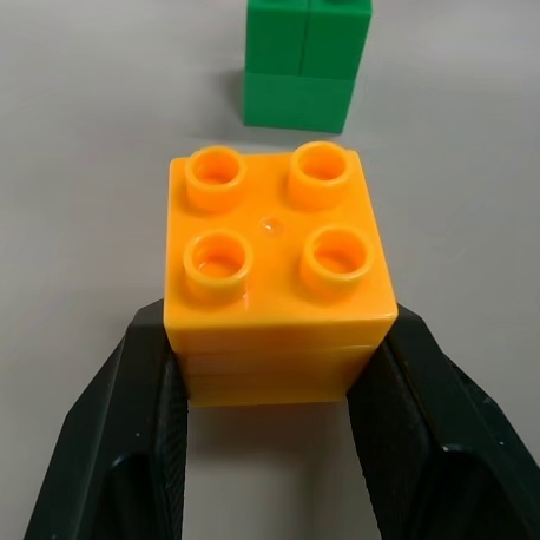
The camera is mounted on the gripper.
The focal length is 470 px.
**Question:** How long would the green cube located at <278, 100> be if I held it up to a ruler? Roughly is fine. Write numbers in words.
**Answer:** Three centimetres.

**Question:** what depth is the green cube located at <278, 100> at
Roughly is fine. Write numbers in words.
**Answer:** Fourteen centimetres.

**Question:** Width of the green cube located at <278, 100> greater than 3.4 centimetres? (Y/N)
**Answer:** N.

